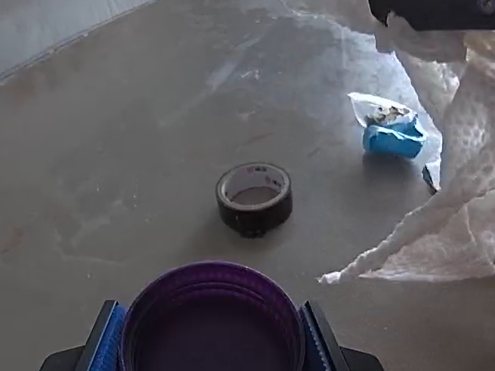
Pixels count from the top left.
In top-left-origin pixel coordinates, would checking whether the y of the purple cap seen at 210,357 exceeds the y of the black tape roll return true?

yes

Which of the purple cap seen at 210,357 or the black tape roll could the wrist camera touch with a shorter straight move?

the purple cap

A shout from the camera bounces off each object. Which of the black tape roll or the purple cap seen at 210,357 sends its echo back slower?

the black tape roll

